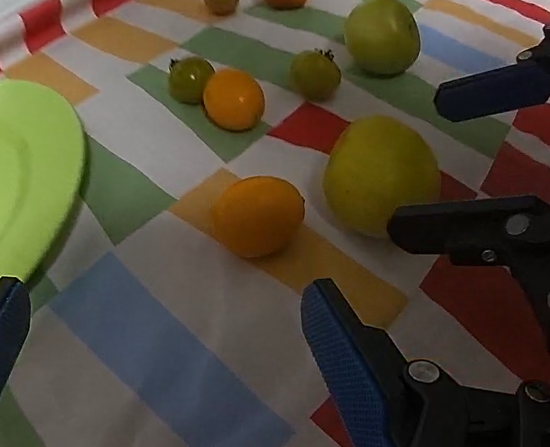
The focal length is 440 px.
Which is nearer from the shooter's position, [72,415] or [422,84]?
[72,415]

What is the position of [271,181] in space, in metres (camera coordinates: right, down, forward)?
(-0.002, -0.017, 0.176)

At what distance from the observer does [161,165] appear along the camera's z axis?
0.717 ft

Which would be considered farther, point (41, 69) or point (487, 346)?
point (41, 69)

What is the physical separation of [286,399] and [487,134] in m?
0.18

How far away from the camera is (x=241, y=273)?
0.589ft

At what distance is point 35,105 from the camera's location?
0.23 meters

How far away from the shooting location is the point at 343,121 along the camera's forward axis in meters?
0.24

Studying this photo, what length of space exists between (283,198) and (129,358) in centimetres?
8.6

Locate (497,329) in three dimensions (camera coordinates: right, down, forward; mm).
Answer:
(94, 45, 161)

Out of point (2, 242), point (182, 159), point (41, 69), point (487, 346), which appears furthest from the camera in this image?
point (41, 69)

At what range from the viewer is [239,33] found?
30.1cm

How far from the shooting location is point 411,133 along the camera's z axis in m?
0.17

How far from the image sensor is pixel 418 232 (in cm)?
13.7

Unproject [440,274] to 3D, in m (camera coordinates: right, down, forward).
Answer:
(0.072, 0.023, 0.177)

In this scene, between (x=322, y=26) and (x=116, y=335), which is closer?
(x=116, y=335)

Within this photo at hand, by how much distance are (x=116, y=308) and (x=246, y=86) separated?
13.0cm

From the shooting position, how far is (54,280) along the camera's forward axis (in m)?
0.17

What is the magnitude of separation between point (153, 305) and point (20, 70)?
9.74 inches

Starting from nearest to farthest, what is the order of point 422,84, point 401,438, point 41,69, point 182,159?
1. point 401,438
2. point 182,159
3. point 422,84
4. point 41,69

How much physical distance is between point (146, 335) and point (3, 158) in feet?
0.48

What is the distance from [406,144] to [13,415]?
0.18 m

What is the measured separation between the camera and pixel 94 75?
275 millimetres
